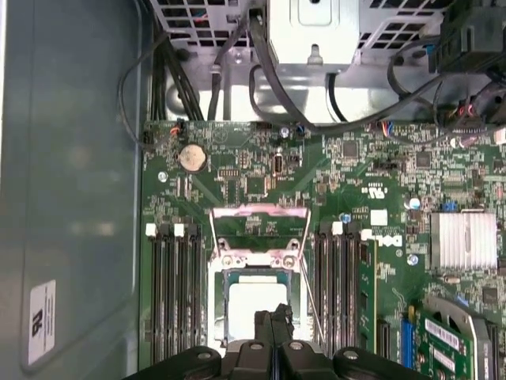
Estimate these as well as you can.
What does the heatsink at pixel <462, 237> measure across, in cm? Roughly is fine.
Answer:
5 cm.
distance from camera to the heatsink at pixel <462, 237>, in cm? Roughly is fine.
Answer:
24 cm.
